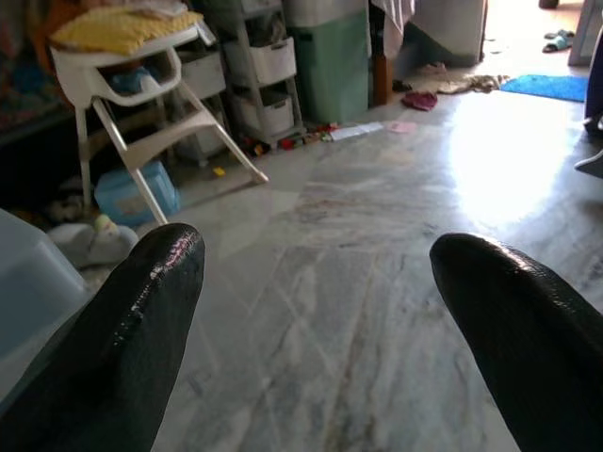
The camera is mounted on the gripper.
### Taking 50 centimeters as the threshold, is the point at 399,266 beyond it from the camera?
Yes.

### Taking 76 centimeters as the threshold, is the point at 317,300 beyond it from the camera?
Yes.

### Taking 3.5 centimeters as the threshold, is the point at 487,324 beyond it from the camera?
Yes.

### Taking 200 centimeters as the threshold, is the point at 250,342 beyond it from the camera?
No.

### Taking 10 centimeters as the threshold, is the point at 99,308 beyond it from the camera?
No.

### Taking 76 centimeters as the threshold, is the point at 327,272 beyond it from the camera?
Yes.

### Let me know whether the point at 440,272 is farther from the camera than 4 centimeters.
Yes.

